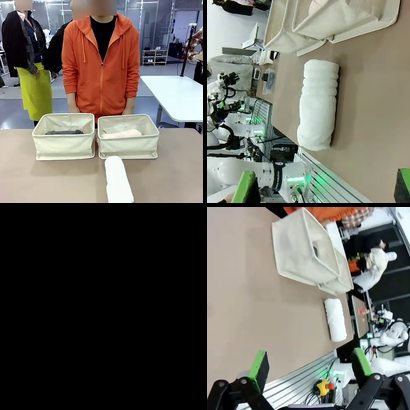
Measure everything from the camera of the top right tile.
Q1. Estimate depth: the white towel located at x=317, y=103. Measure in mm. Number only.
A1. 551

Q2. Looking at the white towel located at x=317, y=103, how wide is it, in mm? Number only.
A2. 85

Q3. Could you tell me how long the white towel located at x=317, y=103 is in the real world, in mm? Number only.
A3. 212

